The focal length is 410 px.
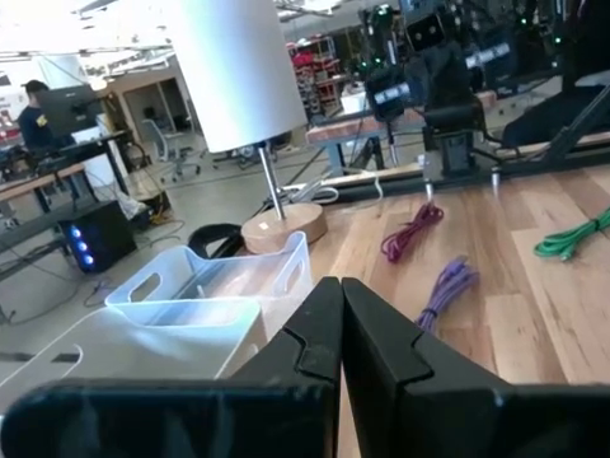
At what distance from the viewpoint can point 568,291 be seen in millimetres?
380

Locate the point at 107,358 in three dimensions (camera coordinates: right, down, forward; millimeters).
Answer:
(-196, 128, 405)

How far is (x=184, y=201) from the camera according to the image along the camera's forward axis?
5004 millimetres

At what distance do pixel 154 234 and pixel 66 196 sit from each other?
2.825 feet

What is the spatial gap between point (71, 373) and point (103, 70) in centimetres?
589.2

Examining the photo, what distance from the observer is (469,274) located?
0.43m

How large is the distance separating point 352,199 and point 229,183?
15.050ft

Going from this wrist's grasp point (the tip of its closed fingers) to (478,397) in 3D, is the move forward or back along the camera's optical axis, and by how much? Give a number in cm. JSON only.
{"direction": "back", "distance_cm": 6.9}

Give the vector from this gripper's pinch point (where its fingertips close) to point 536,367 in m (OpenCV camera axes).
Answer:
(0.166, 0.085, 0.200)

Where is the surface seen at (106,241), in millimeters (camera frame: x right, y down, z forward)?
(-1741, 106, 3587)

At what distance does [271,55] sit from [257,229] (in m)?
0.26

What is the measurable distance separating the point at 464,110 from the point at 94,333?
1.967ft

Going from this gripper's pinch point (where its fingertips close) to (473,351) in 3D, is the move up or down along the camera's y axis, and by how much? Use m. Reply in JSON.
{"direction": "down", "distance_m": 0.083}

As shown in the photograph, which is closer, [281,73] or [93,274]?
[281,73]

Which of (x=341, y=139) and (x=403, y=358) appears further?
(x=341, y=139)

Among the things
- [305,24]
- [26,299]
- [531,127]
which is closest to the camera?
[531,127]

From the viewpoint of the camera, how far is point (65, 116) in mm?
3830

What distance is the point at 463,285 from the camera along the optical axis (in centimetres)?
41.9

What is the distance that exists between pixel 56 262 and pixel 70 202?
723 mm

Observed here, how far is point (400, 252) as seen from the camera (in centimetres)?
52.8

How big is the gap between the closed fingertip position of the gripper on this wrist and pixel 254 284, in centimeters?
43.4

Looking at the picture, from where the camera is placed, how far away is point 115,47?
5.26 m

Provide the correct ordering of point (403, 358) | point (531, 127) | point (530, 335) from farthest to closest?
1. point (531, 127)
2. point (530, 335)
3. point (403, 358)

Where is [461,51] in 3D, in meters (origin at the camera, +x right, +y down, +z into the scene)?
(0.191, -0.216, 0.501)

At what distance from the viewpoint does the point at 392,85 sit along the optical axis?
0.55 metres

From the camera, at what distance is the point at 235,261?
1.742 feet

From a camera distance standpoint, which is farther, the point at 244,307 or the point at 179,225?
the point at 179,225
